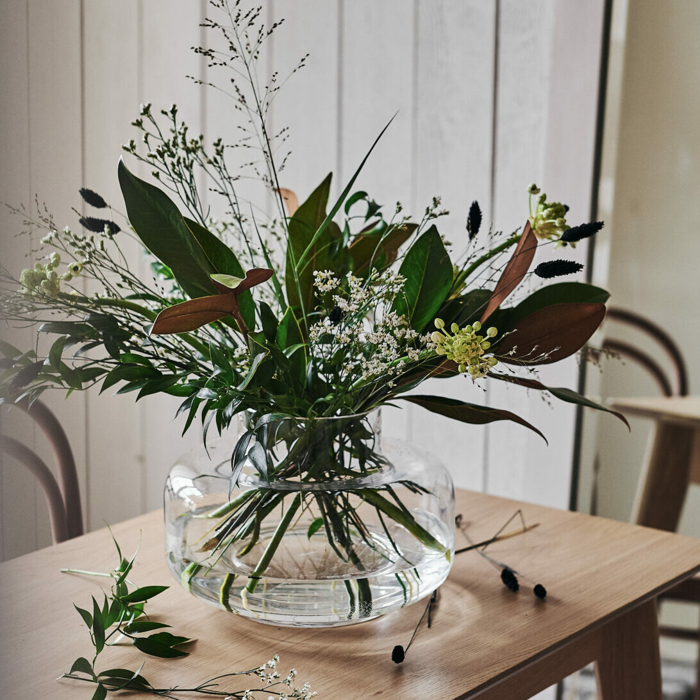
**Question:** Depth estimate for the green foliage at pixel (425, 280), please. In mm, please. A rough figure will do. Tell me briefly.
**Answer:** Somewhere near 1197 mm.

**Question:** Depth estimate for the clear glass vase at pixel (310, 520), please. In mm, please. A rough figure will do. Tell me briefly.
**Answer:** Somewhere near 1247 mm.

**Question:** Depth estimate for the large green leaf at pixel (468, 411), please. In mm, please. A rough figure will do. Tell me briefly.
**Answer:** Somewhere near 1215 mm.

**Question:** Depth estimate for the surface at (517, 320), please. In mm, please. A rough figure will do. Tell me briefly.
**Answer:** Somewhere near 1213 mm.

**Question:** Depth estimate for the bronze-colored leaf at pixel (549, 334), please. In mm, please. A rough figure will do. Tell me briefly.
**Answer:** Somewhere near 1190 mm.

